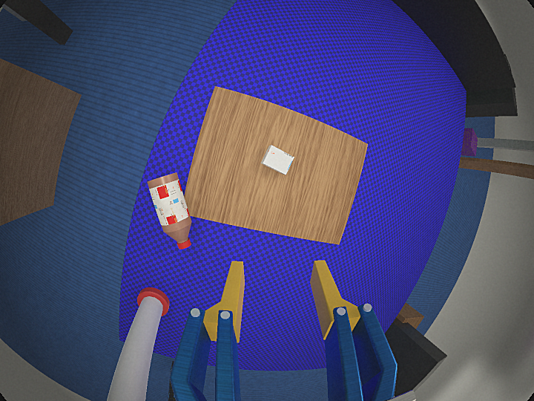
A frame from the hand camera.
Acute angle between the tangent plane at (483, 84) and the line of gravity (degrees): 0°
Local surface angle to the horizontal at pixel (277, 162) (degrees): 0°
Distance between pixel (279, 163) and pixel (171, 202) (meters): 0.239 m
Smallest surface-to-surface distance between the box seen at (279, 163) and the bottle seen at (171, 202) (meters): 0.179 m
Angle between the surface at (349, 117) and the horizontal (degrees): 0°
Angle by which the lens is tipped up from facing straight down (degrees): 17°
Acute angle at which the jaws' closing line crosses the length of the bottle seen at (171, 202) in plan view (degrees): 76°
